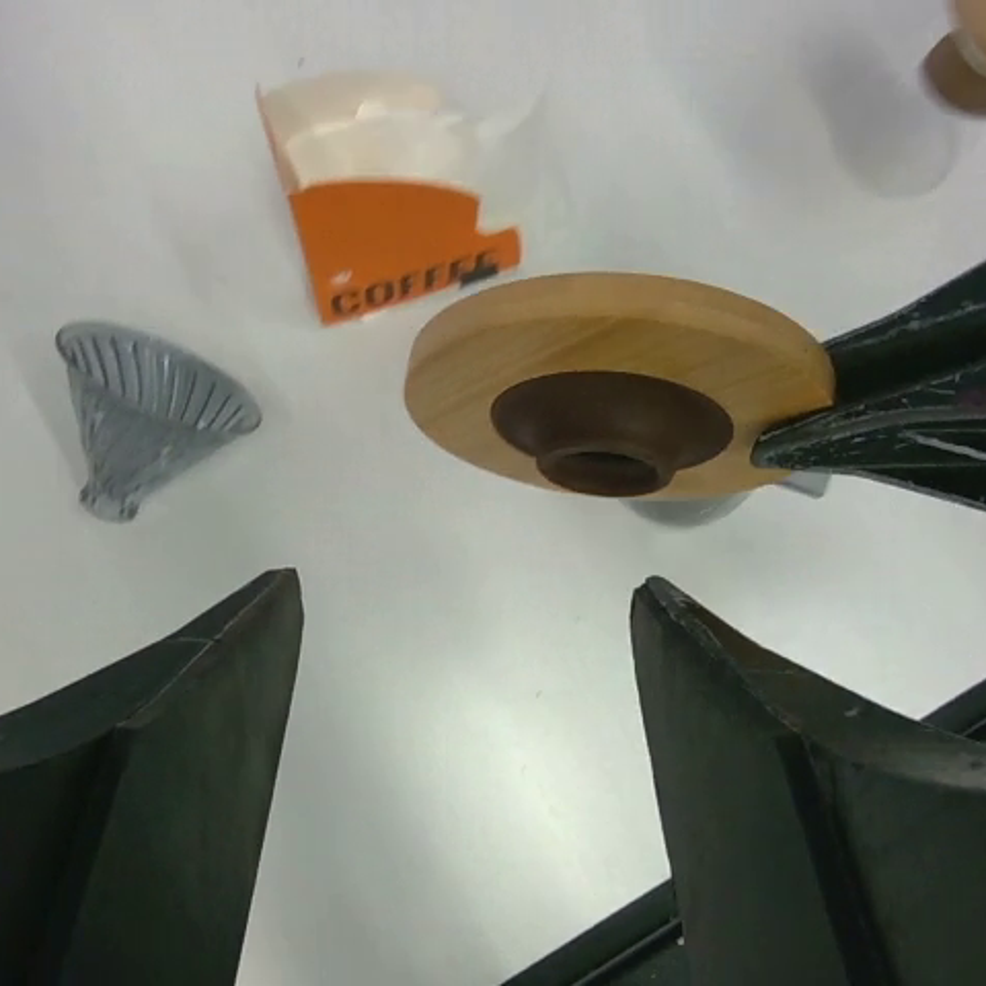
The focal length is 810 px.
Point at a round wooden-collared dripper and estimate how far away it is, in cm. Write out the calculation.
Pixel: (602, 385)
Edge pixels: (410, 361), (822, 407)
Span in pixels = sqrt((822 - 410)^2 + (407 - 361)^2) = 415 px
Physical span ≈ 10.5 cm
Distance = focal length * physical span / span in pixels = 810 * 10.5 / 415 = 20.5 cm
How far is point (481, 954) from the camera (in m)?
0.441
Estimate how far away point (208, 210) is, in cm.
49.1
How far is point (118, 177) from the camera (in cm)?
49.1
